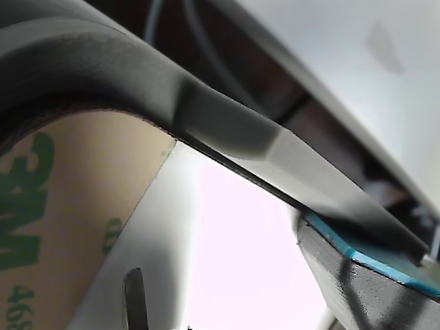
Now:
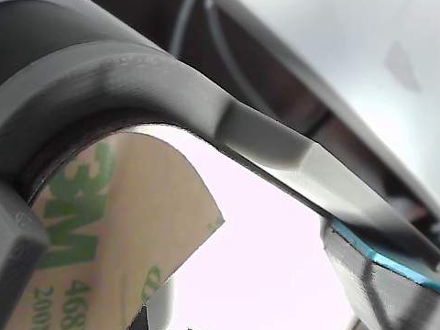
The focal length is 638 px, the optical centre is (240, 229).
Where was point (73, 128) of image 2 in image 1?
[11, 116]
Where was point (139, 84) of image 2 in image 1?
[86, 65]
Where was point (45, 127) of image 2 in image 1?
out of view
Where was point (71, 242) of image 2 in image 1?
[11, 244]
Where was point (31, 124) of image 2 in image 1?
out of view
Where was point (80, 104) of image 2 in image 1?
[18, 88]
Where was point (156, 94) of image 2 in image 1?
[105, 76]
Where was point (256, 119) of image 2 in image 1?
[219, 102]
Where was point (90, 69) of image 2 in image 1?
[28, 49]
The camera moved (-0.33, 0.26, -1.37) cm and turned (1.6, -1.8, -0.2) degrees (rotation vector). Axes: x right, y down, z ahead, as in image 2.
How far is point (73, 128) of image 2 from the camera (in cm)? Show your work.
Match in image 1: (11, 116)
Lens distortion: too large to triangulate
Estimated depth ~ 10.3 cm
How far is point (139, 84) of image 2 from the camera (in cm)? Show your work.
Match in image 1: (86, 65)
Lens distortion: too large to triangulate
Estimated depth ~ 11.0 cm
